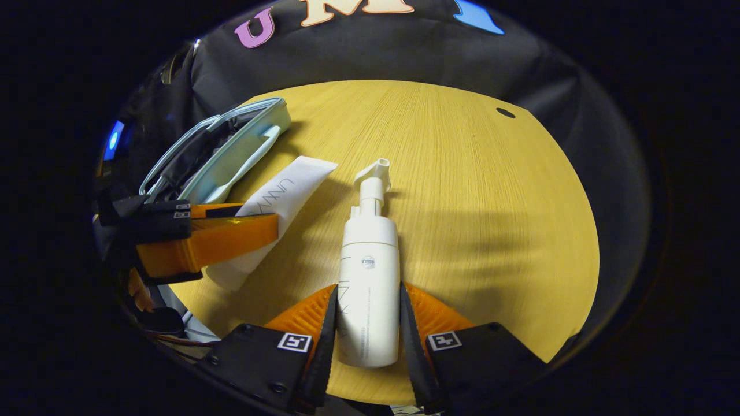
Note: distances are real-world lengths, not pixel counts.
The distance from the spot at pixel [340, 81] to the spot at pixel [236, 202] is 59.4 cm.
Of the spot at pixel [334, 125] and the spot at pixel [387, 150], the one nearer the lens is the spot at pixel [387, 150].
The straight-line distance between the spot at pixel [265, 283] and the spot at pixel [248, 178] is 19.6 cm.
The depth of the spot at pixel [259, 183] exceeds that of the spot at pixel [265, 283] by 8.2 cm.
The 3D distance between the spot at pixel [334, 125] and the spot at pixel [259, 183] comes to 17.5 cm.
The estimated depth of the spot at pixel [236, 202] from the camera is 22.1 cm.
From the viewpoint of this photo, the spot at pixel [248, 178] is 24.7 cm away.
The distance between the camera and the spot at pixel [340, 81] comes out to 49.2 cm.
